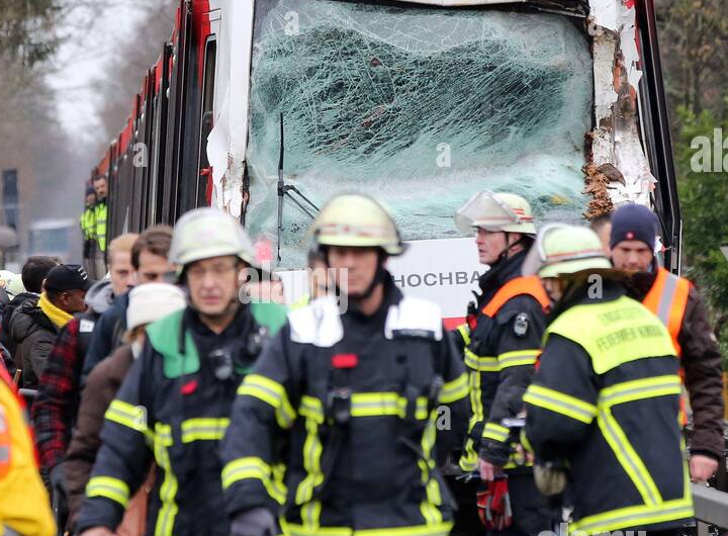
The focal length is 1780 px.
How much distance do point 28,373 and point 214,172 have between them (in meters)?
1.50

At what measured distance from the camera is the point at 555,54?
404 inches

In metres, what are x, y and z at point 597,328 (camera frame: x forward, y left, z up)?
(5.96, -0.77, -0.20)

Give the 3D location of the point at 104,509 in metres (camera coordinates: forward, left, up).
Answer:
(5.73, 0.84, -0.78)

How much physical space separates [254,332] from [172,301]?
0.65 meters

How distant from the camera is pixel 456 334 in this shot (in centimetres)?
893

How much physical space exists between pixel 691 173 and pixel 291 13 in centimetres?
1449

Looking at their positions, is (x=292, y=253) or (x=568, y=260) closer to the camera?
(x=568, y=260)

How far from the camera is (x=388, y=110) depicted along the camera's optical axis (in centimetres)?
1020

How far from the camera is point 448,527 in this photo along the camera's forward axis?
5777mm

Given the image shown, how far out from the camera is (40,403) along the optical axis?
7626mm

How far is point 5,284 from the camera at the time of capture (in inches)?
518

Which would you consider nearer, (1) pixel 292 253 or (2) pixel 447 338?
(2) pixel 447 338

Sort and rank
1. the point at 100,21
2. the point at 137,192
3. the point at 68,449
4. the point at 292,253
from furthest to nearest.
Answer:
the point at 100,21 → the point at 137,192 → the point at 292,253 → the point at 68,449

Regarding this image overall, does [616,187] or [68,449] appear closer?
[68,449]

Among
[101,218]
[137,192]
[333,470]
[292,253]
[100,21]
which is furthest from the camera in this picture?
[100,21]

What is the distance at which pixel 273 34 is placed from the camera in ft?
32.6

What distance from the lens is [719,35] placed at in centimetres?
2596

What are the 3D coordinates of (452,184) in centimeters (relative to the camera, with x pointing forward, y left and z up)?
(1006, -50, 47)

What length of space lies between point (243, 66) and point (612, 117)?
2109mm

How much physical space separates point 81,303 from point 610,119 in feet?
10.5

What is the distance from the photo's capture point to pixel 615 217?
24.0 ft

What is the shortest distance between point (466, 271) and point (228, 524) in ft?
13.0
